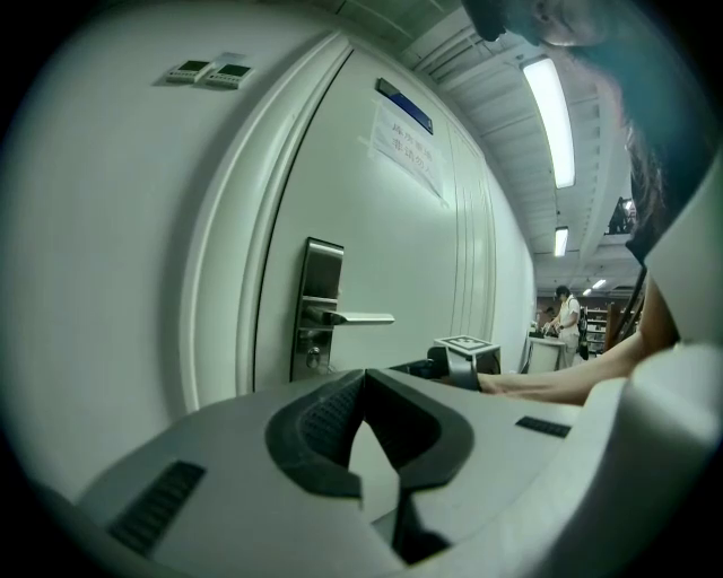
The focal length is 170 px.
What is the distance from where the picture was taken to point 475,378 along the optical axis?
13.5 cm

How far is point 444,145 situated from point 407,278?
62.4 cm

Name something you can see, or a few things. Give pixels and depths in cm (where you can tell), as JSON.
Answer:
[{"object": "wall", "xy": [114, 227]}, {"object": "door", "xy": [412, 254], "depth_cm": 40.7}, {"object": "blue strip", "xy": [406, 105]}, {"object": "white paper notice", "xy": [406, 146], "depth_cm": 40.0}]

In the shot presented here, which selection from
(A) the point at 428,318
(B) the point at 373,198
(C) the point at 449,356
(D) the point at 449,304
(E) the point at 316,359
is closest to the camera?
(C) the point at 449,356

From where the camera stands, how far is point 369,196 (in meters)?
0.336

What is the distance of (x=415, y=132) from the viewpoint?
0.428 meters

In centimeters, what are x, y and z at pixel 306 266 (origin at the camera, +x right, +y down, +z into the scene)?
(-9.0, -3.3, 26.3)

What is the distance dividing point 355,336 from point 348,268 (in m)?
0.134

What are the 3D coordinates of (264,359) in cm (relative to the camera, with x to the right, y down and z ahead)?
(-15.5, 11.4, 23.7)

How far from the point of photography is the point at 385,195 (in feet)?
1.179

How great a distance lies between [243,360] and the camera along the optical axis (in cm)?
21.8

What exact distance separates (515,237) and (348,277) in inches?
71.48

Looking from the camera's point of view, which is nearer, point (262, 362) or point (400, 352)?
point (262, 362)

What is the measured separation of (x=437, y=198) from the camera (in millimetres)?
473

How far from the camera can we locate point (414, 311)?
412 mm

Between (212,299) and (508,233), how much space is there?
5.315 feet

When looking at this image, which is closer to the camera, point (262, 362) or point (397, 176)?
point (262, 362)

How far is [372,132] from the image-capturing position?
13.30 inches
